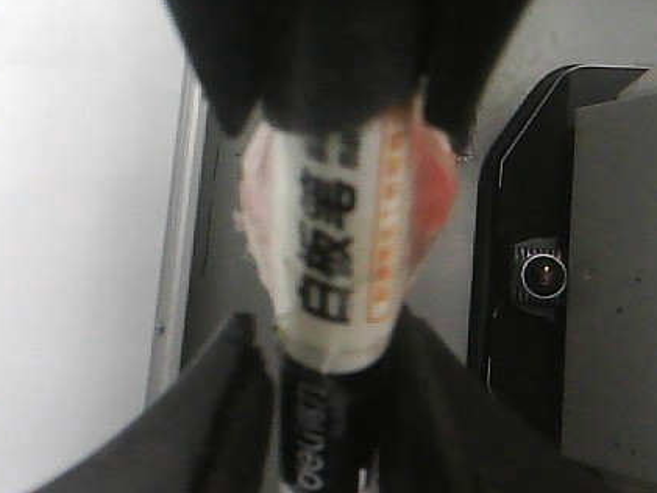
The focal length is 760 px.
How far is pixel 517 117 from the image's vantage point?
99.6 centimetres

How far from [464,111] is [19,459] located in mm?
306

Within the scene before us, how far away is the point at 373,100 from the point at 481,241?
3.142 feet

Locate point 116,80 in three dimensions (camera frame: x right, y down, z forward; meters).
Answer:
(-0.100, -0.079, 0.359)

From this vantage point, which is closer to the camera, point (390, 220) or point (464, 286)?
point (390, 220)

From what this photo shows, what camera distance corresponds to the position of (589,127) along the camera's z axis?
2.656 ft

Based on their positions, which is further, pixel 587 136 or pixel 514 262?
pixel 514 262

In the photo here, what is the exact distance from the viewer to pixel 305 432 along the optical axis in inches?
4.34

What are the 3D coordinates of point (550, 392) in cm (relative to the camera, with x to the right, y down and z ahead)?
(24.7, 16.2, 86.8)

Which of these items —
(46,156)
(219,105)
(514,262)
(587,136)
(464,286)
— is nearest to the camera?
(219,105)

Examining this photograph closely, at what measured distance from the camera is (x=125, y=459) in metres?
0.078

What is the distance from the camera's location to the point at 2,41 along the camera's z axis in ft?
1.028

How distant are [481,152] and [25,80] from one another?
80.6 centimetres

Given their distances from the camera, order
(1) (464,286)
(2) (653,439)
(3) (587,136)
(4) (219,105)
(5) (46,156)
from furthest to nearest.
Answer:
(1) (464,286) → (3) (587,136) → (2) (653,439) → (5) (46,156) → (4) (219,105)

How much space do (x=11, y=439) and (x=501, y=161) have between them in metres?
0.737

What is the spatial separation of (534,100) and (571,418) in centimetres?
39.8

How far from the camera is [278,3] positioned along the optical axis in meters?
0.068

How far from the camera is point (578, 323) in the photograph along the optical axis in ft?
2.618

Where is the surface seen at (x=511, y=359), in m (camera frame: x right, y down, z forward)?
(0.215, 0.132, 0.913)

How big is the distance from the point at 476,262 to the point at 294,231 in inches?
37.93

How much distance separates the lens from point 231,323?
0.118 metres

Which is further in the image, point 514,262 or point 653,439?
point 514,262

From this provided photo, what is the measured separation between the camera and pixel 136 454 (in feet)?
0.258
